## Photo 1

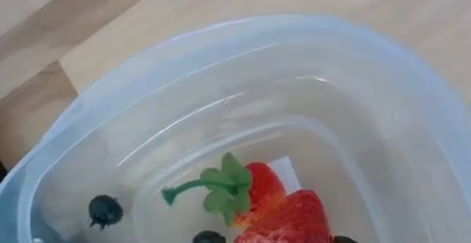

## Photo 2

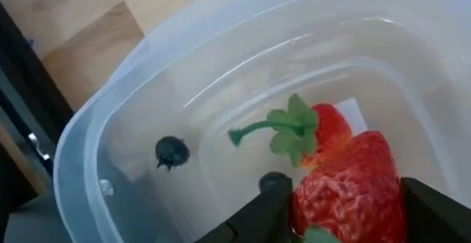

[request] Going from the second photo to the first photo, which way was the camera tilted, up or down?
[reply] Up
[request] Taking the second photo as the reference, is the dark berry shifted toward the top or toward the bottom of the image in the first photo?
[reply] Toward the bottom
